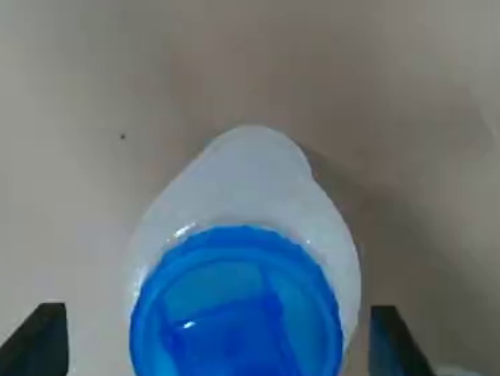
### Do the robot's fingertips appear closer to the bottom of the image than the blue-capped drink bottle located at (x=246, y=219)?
Yes.

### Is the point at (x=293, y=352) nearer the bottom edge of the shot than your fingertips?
Yes.

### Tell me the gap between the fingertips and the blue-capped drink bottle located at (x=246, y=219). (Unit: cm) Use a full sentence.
The separation between the fingertips and the blue-capped drink bottle located at (x=246, y=219) measures 2.9 centimeters.

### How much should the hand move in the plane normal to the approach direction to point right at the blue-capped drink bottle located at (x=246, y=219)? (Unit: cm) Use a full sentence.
The alignment correction needed for the blue-capped drink bottle located at (x=246, y=219) in the gripper's frame is 0.7 centimeters to the right and 2.7 centimeters up.

